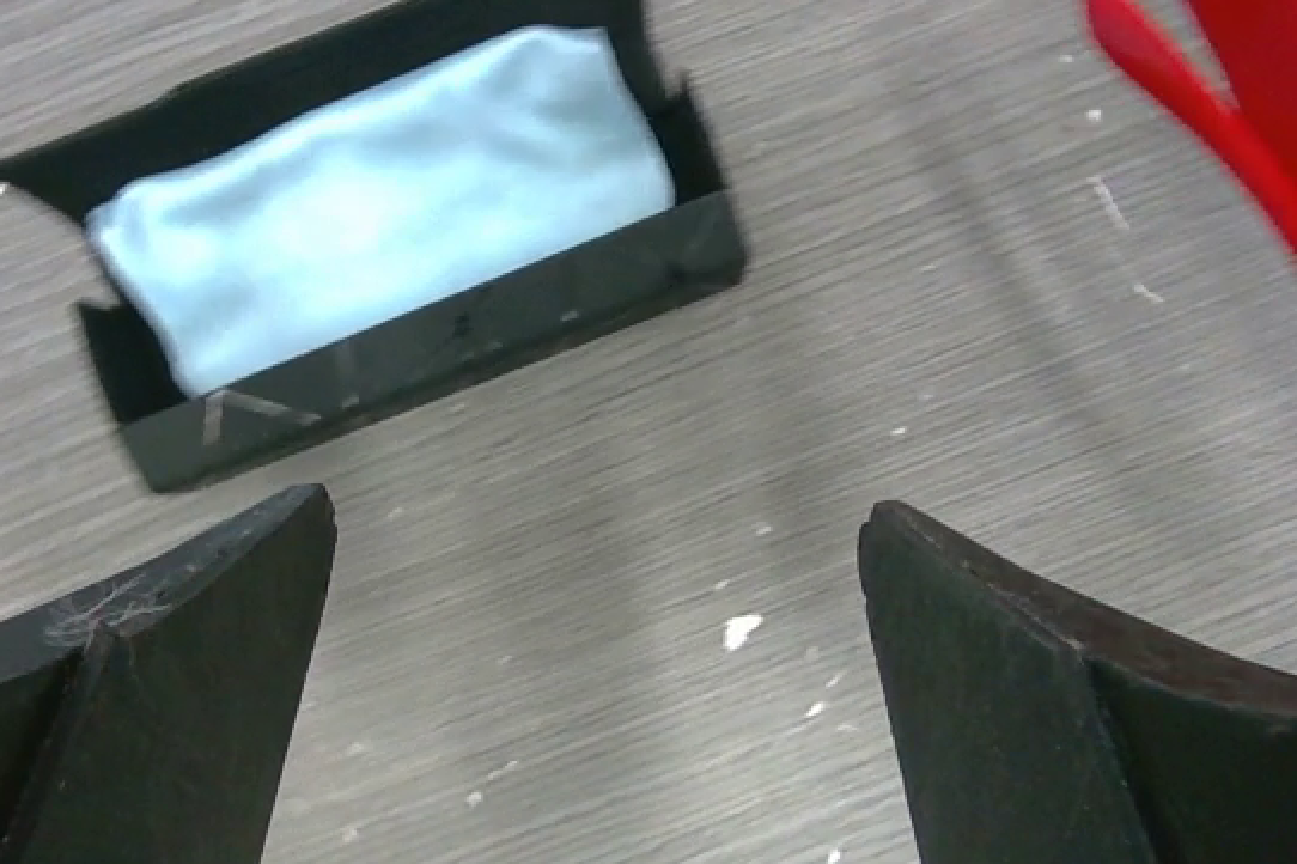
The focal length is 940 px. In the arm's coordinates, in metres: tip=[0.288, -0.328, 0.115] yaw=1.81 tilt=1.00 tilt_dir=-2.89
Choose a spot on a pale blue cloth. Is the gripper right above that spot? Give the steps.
Pale blue cloth: at (369, 204)
Where the gripper would land: (603, 520)
Error right in the picture: about -0.062 m
Error up in the picture: about 0.081 m
Picture right, in the arm's axes = (cos(yaw), sin(yaw)) = (cos(1.81), sin(1.81)) = (-0.237, 0.972)
Picture up, in the arm's axes = (-sin(yaw), cos(yaw)) = (-0.972, -0.237)
Move = error right * picture right + error up * picture up = -0.062 * (-0.237, 0.972) + 0.081 * (-0.972, -0.237) = (-0.064, -0.079) m
Target = tip + move = (0.288, -0.328) + (-0.064, -0.079) = (0.224, -0.407) m
Distance to move = sqrt((-0.064)^2 + (-0.079)^2) = 0.102 m
Lined up (within 0.02 m)? 0.102 >= 0.02, so no
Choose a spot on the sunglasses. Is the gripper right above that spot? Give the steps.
Sunglasses: at (1279, 49)
Where the gripper would land: (603, 520)
Error right in the picture: about 0.093 m
Error up in the picture: about 0.064 m
Picture right, in the arm's axes = (cos(yaw), sin(yaw)) = (cos(1.81), sin(1.81)) = (-0.237, 0.972)
Picture up, in the arm's axes = (-sin(yaw), cos(yaw)) = (-0.972, -0.237)
Move = error right * picture right + error up * picture up = 0.093 * (-0.237, 0.972) + 0.064 * (-0.972, -0.237) = (-0.084, 0.075) m
Target = tip + move = (0.288, -0.328) + (-0.084, 0.075) = (0.204, -0.253) m
Distance to move = sqrt((-0.084)^2 + 0.075^2) = 0.113 m
Lined up (within 0.02 m)? 0.113 >= 0.02, so no
